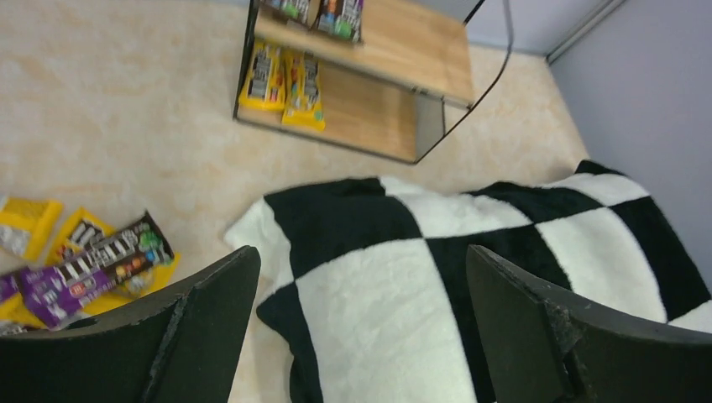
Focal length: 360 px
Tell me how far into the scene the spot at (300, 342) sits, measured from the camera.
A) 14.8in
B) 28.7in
A
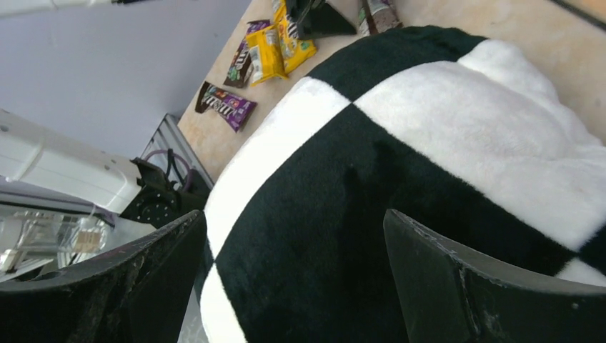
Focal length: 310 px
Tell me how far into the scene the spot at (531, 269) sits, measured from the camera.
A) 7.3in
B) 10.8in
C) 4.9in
C
